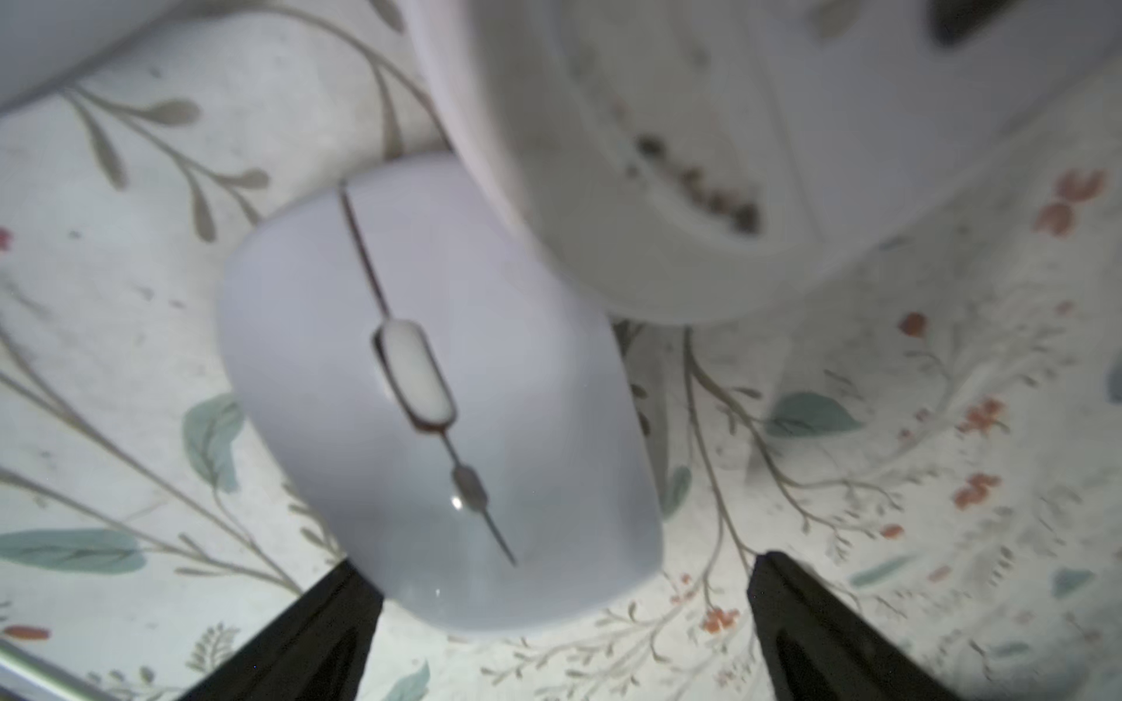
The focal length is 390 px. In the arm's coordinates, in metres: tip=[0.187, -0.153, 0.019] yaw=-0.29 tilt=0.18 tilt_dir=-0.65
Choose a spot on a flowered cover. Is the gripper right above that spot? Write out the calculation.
Flowered cover: pixel (910, 425)
Going straight down, the gripper lands at: (553, 528)
Gap right in the picture ≈ 0.100 m
Gap up in the picture ≈ 0.019 m
Picture right, in the arm's axes = (cos(yaw), sin(yaw)) = (cos(-0.29), sin(-0.29)) = (0.958, -0.286)
Picture up, in the arm's axes = (-sin(yaw), cos(yaw)) = (0.286, 0.958)
Move = gap right × picture right + gap up × picture up = 0.100 × (0.958, -0.286) + 0.019 × (0.286, 0.958) = (0.101, -0.010) m
Goal = tip + move = (0.187, -0.153) + (0.101, -0.010) = (0.288, -0.163) m
Distance to move = √(0.101² + (-0.010)²) = 0.101 m
Lined up (within 0.02 m)? 0.101 ≥ 0.02, so no
